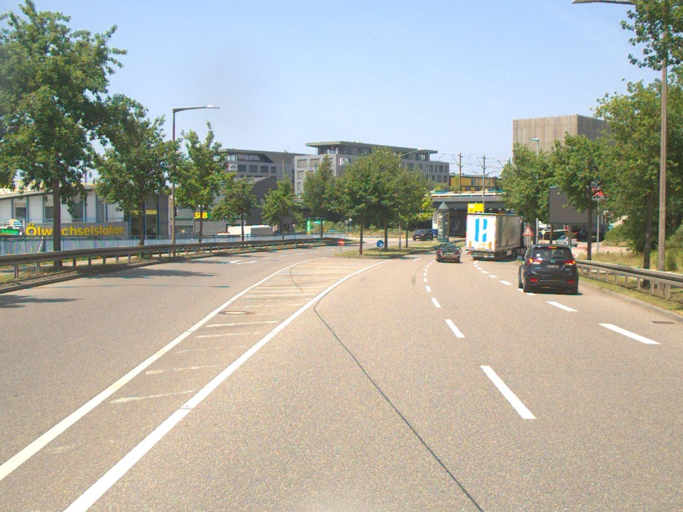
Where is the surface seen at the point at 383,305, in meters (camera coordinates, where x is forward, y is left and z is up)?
(18.96, -1.02, -1.15)

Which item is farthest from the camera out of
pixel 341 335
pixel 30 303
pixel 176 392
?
pixel 30 303

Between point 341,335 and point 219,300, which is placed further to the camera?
point 219,300

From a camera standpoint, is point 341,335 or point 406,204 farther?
point 406,204

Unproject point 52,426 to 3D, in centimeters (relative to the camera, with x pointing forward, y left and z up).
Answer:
(634, 233, -132)

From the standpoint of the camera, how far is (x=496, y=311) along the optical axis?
17.8 meters

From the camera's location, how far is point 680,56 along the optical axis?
47.0 ft

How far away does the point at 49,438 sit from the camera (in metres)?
6.02

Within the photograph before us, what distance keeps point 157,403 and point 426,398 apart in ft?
8.57

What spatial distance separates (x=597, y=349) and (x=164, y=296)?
39.8 ft

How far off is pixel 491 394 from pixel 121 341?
6.00m

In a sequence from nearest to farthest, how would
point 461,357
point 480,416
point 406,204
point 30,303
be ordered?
point 480,416
point 461,357
point 30,303
point 406,204

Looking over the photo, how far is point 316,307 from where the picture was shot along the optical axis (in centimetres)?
1807

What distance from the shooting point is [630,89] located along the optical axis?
2558cm

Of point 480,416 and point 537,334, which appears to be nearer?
point 480,416

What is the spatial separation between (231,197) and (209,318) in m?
51.3

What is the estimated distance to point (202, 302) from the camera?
18.6m

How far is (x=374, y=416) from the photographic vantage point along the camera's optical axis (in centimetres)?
693

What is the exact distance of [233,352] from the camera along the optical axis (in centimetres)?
1078

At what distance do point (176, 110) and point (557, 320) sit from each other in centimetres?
3462

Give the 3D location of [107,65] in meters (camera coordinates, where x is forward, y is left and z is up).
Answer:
(28.71, 8.64, 6.70)

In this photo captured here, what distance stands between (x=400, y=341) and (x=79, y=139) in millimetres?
19559

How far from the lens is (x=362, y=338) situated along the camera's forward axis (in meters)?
12.5
